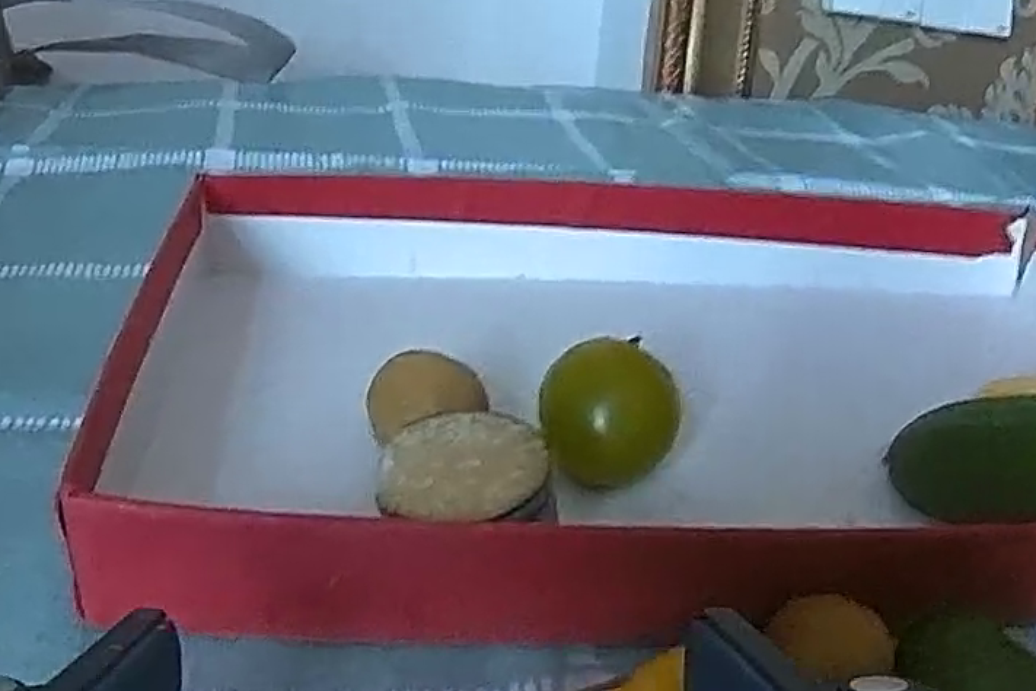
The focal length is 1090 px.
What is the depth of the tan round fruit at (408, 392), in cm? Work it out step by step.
Actual size ≈ 2.7 cm
Edges: (366, 407), (474, 371)
Size in the image = √((474 − 366)² + (407 − 371)²) = 114 px
Distance from the camera = focal length × actual size / size in the image = 1090 × 2.7 / 114 = 25.8 cm
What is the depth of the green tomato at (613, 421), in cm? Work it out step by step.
Actual size ≈ 3.6 cm
Edges: (582, 343), (637, 480)
Size in the image = √((637 − 582)² + (480 − 343)²) = 148 px
Distance from the camera = focal length × actual size / size in the image = 1090 × 3.6 / 148 = 26.5 cm
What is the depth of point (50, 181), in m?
0.449
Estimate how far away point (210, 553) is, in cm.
20.1
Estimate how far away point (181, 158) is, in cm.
47.6
